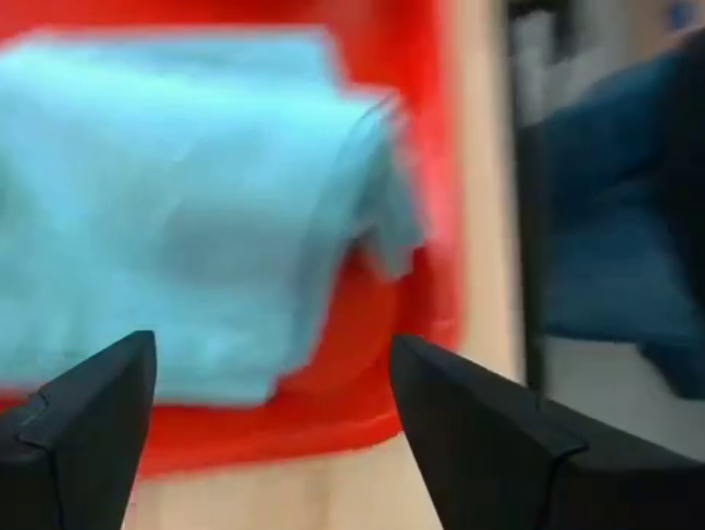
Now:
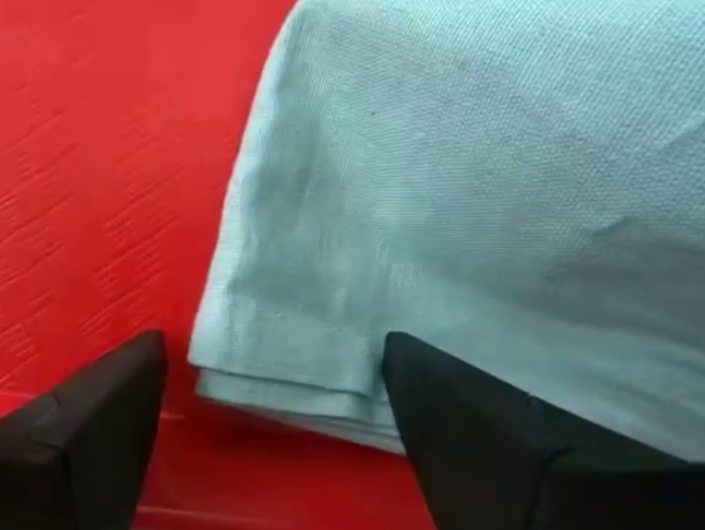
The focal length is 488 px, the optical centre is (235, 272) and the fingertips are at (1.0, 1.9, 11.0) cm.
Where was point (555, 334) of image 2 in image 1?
[175, 289]
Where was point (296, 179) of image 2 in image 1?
out of view
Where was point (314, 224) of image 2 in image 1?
[11, 235]
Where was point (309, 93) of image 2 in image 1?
out of view
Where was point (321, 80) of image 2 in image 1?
out of view
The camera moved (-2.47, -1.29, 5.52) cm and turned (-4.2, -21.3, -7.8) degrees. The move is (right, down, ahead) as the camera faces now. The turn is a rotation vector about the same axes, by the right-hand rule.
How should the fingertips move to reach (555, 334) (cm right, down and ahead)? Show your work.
Match in image 1: (175, 289)
Lens distortion: small
With the camera's turn undone = (175, 289) rotated by (4.2, 21.3, 7.8) degrees = (360, 257)
Shift in x = 360 - 555 = -195 px
Pixels from centre = 360 - 235 = 125 px
Depth = (focal length · move right - pixels from centre · move ahead) / shift = (488 · (-2.47) - 125 · 5.52) / (-195) = (-1205.36 - 690) / (-195) = -1895.36 / (-195) = 9.7 cm
Right of the camera = (x - centre x) · depth / focal length = (555 - 235) · 9.7 / 488 = 6.4 cm
Down from the camera = (y - centre y) · depth / focal length = (334 - 272) · 9.7 / 488 = 1.2 cm
Offset = (right, down, depth) - fingertips = (6.4, 1.2, 9.7) - (1.0, 1.9, 11.0) = (5.4, -0.7, -1.3) cm
Between the fingers? no
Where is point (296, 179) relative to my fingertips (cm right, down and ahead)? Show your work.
Match in image 1: out of view, so can't triangulate
Estimated depth ≈ 10.3 cm
Right of the camera = (x - centre x) · depth / focal length = (296 - 235) · 10.3 / 488 = 1.3 cm
Down from the camera = (y - centre y) · depth / focal length = (179 - 272) · 10.3 / 488 = -2.0 cm
Offset = (right, down, depth) - fingertips = (1.3, -2.0, 10.3) - (1.0, 1.9, 11.0) = (0.3, -3.9, -0.7) cm
Between the fingers? no
